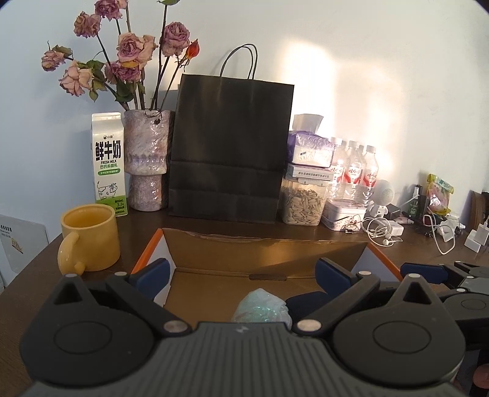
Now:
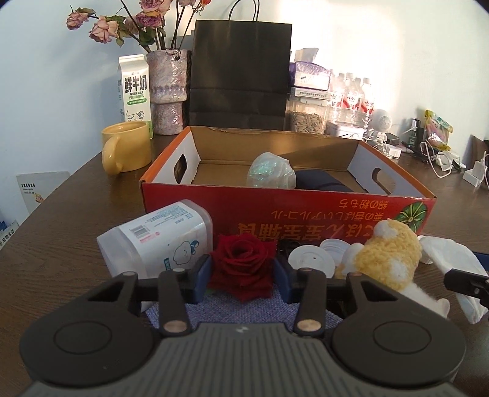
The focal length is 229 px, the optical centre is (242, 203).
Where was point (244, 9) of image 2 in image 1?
[239, 61]
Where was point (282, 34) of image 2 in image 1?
[282, 97]
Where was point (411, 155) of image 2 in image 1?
[412, 227]
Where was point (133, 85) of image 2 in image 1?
[105, 152]
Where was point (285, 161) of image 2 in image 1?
[280, 305]
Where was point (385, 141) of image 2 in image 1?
[386, 215]
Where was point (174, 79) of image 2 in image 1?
[153, 147]
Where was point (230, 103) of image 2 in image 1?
[217, 181]
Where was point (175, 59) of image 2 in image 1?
[154, 122]
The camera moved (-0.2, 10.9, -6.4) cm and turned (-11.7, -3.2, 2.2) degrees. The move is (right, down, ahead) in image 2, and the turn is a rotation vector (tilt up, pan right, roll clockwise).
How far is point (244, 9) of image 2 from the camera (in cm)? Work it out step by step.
Same point in image 1: (239, 61)
Lens distortion: too large to triangulate
Estimated depth ~ 48.5 cm
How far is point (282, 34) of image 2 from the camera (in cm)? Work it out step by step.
Same point in image 1: (282, 97)
Lens distortion: too large to triangulate
Estimated depth ~ 44.9 cm
